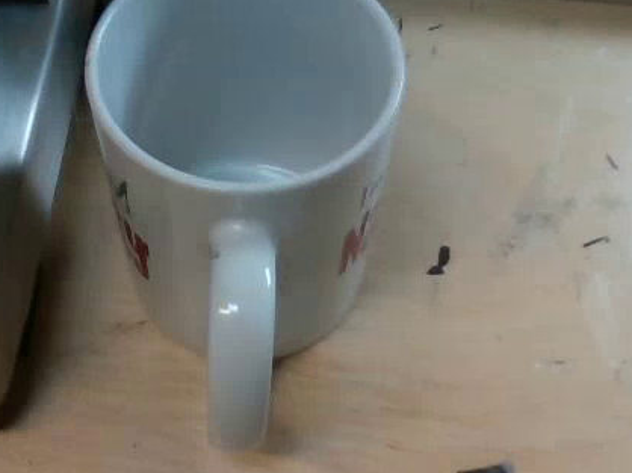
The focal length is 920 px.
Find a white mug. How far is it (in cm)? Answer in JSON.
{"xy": [245, 121], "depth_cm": 30.4}
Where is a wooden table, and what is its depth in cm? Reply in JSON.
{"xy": [578, 272], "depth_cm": 32.4}
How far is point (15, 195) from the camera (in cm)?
27.3
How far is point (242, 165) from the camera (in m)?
0.323
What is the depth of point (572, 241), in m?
0.329
